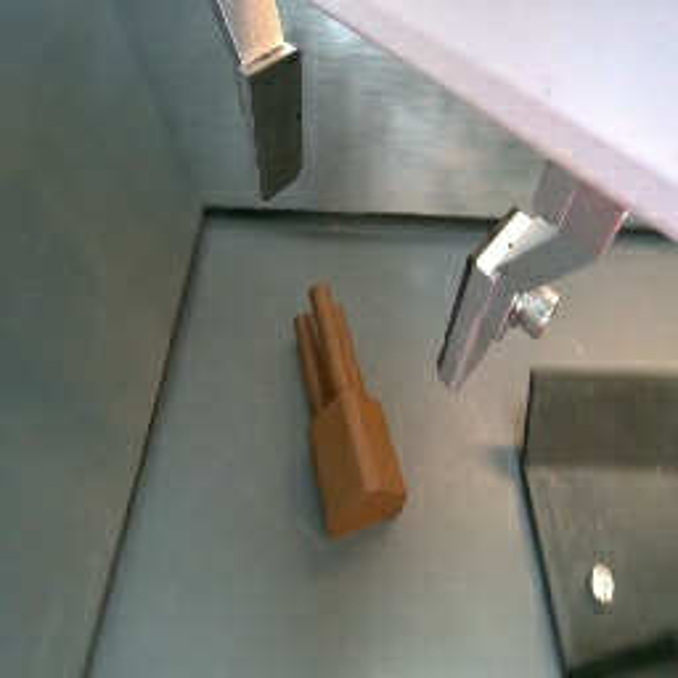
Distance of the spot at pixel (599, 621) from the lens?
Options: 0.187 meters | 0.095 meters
0.187 meters
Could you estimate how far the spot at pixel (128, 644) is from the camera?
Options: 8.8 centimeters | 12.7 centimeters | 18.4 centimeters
18.4 centimeters
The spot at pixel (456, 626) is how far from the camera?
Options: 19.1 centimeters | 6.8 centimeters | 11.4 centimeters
19.1 centimeters
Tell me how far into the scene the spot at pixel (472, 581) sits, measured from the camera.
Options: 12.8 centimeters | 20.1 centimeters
20.1 centimeters
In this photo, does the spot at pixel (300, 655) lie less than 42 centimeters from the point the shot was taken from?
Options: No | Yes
Yes
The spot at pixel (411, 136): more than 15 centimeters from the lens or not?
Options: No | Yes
Yes
